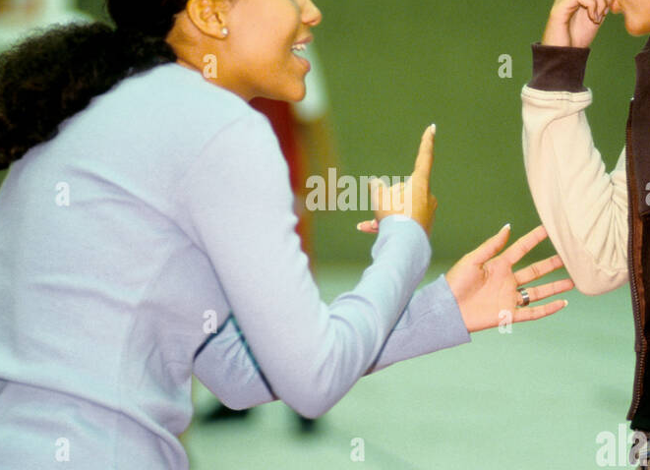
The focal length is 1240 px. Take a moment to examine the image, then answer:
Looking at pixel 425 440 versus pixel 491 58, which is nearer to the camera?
pixel 425 440

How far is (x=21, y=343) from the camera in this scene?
4.60 feet

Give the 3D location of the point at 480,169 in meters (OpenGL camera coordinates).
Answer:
(1.36, 0.57, -10.83)

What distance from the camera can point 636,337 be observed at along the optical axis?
63.1 inches

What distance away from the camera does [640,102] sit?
1.68 m

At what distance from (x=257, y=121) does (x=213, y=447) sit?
3625 millimetres

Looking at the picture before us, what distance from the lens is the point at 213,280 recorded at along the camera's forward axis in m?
1.46

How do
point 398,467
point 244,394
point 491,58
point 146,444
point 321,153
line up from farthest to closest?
point 491,58, point 321,153, point 398,467, point 244,394, point 146,444

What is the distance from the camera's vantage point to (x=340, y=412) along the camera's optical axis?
5489mm

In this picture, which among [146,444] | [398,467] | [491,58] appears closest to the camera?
[146,444]

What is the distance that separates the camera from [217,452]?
481 cm

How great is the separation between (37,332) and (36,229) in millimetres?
118

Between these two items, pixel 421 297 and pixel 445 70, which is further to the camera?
pixel 445 70

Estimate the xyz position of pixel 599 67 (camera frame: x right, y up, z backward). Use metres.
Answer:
(2.46, 1.50, -11.06)

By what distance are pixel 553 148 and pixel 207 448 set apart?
131 inches

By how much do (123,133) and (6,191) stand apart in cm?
17

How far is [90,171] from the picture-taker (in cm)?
141

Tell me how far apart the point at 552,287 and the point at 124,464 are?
2.25 feet

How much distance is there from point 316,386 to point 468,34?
968 cm

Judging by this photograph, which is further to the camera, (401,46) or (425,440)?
(401,46)

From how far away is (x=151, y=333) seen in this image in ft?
4.69

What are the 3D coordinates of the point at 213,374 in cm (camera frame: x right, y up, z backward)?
(-15, -19, -172)

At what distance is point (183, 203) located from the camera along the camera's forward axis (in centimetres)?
139
